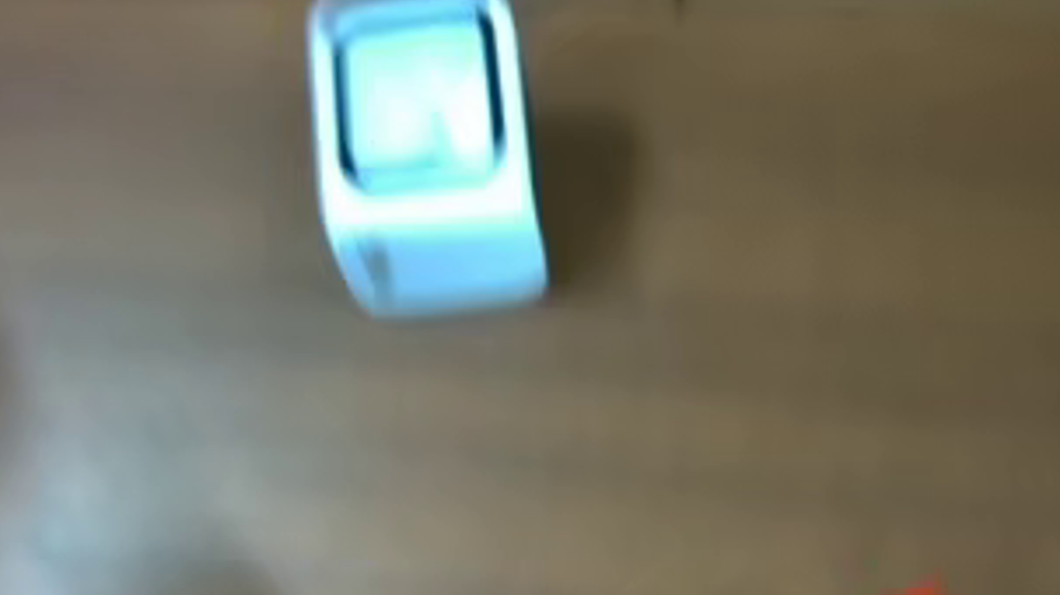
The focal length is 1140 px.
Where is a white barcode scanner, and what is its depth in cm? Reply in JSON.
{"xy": [411, 33], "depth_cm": 48.9}
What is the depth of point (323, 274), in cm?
53.1
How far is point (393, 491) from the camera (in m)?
0.472
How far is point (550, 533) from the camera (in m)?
0.459
